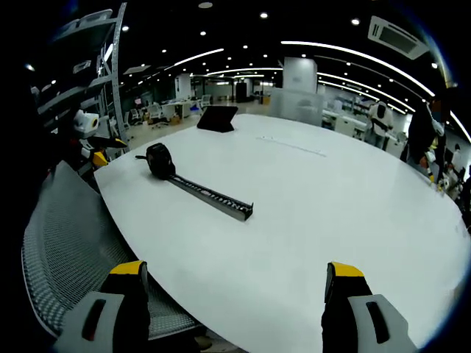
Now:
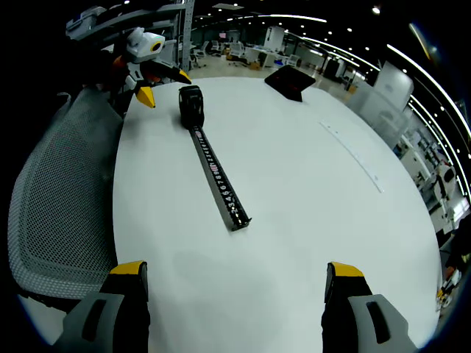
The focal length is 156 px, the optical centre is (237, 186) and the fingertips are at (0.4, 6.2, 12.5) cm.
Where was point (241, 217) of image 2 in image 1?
[245, 207]
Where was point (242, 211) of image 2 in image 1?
[243, 204]
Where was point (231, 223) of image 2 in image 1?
[242, 215]
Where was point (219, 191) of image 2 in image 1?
[219, 203]
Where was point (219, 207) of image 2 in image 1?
[224, 211]
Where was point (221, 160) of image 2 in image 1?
[207, 186]
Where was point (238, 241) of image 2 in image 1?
[252, 224]
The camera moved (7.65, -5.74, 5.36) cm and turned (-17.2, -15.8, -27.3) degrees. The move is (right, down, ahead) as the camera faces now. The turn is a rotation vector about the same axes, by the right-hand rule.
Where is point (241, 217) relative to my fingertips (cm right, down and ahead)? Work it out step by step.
Match in image 1: (245, 207)
Lens distortion: small
Corrected for the turn = (245, 207) rotated by (17.2, 15.8, 27.3) degrees = (289, 173)
Disparity in x = 289 - 241 = 48 px
Pixels from centre = 289 - 237 = 52 px
Depth = (focal length * move right - pixels from centre * move ahead) / disparity = (156 * 7.65 - 52 * 5.36) / 48 = (1193.4 - 278.72) / 48 = 914.68 / 48 = 19.1 cm
Right of the camera = (x - centre x) * depth / focal length = (241 - 237) * 19.1 / 156 = 0.5 cm
Down from the camera = (y - centre y) * depth / focal length = (217 - 186) * 19.1 / 156 = 3.8 cm
From the fingertips = (right, down, depth) - fingertips = (0.5, 3.8, 19.1) - (0.4, 6.2, 12.5) = (0.1, -2.4, 6.6) cm
If I closed now, would that point be between the fingertips? no
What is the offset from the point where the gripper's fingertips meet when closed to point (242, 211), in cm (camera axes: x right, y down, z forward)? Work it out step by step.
Match in image 1: (243, 204)
Lens distortion: small
Corrected for the turn = (243, 204) rotated by (17.2, 15.8, 27.3) degrees = (288, 169)
Disparity in x = 288 - 242 = 46 px
Pixels from centre = 288 - 237 = 51 px
Depth = (focal length * move right - pixels from centre * move ahead) / disparity = (156 * 7.65 - 51 * 5.36) / 46 = (1193.4 - 273.36) / 46 = 920.04 / 46 = 20.0 cm
Right of the camera = (x - centre x) * depth / focal length = (242 - 237) * 20.0 / 156 = 0.6 cm
Down from the camera = (y - centre y) * depth / focal length = (211 - 186) * 20.0 / 156 = 3.2 cm
From the fingertips = (right, down, depth) - fingertips = (0.6, 3.2, 20.0) - (0.4, 6.2, 12.5) = (0.2, -3.0, 7.5) cm
If I closed now, would that point be between the fingertips? no
